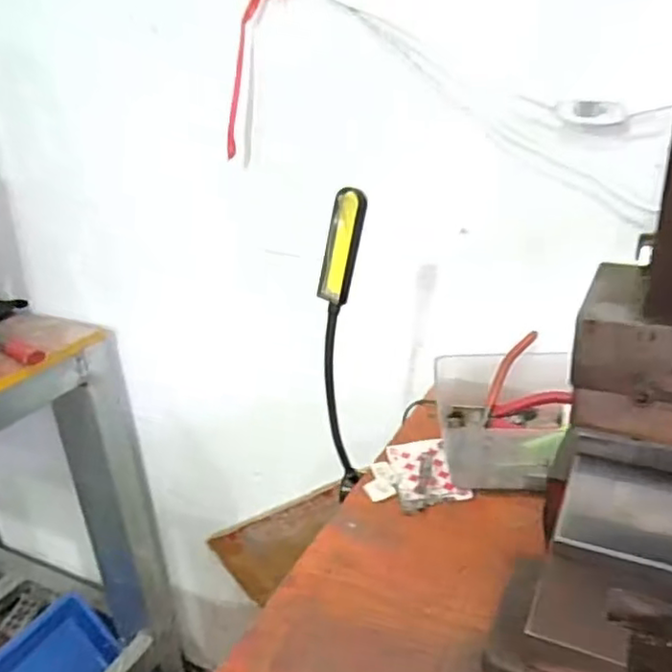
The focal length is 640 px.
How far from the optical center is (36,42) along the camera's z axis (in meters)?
0.803

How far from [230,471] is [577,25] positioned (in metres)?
0.852

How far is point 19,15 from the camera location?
30.90 inches

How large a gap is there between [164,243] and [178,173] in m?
0.111

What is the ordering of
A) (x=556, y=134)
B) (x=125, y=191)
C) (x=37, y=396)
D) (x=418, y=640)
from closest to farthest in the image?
(x=418, y=640) < (x=556, y=134) < (x=37, y=396) < (x=125, y=191)

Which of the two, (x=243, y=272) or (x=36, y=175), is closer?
(x=36, y=175)

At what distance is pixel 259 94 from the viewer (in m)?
0.680

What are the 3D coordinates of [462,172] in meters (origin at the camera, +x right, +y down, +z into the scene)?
(0.119, -0.154, 0.599)

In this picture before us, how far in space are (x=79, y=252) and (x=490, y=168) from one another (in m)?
0.640

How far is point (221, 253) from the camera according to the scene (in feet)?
3.379

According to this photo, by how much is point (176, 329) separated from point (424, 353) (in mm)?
487

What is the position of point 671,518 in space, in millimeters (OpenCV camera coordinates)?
(166, 90, 313)

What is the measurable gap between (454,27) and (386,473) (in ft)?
1.300

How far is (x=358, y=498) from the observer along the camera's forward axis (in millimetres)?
522

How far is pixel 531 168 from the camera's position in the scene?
559mm

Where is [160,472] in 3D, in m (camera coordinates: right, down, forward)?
(-0.293, 0.227, 1.058)

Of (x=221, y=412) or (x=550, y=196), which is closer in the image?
(x=550, y=196)

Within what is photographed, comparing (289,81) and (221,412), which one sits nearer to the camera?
(289,81)

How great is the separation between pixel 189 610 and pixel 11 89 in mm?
886

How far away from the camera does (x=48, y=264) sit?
0.967 meters

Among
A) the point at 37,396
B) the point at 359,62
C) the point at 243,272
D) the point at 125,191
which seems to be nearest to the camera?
the point at 359,62

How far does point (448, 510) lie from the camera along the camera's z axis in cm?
50.4

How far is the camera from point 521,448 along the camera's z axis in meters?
0.513
